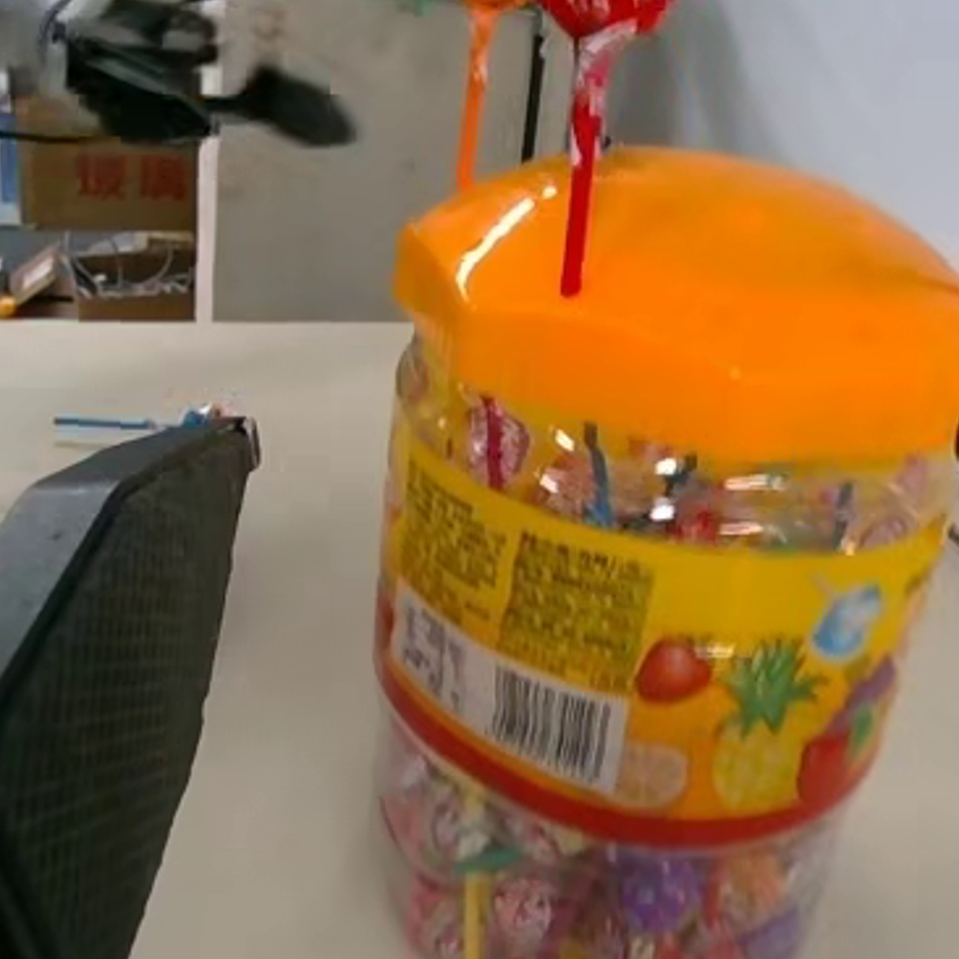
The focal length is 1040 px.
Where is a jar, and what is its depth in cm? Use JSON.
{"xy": [672, 486], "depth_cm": 19.9}
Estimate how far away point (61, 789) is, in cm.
6.3
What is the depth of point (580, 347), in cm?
19.9
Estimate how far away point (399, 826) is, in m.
0.267
